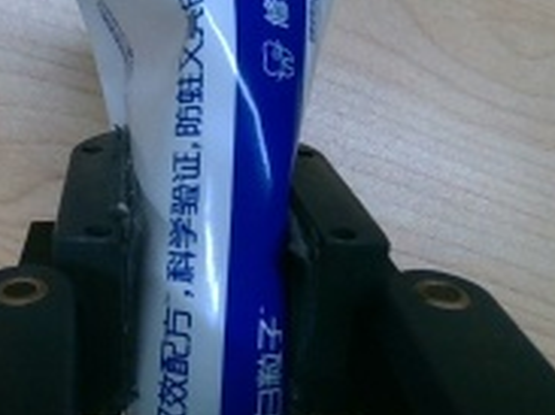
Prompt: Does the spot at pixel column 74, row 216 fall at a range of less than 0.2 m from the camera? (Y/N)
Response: Y

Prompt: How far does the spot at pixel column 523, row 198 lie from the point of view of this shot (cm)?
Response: 16.4 cm

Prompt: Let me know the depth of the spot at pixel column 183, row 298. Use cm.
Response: 7.7 cm

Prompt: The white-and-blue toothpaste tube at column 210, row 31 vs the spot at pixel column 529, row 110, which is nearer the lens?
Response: the white-and-blue toothpaste tube at column 210, row 31

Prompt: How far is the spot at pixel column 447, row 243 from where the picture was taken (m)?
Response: 0.158 m

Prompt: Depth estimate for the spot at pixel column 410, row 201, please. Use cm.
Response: 15.7 cm

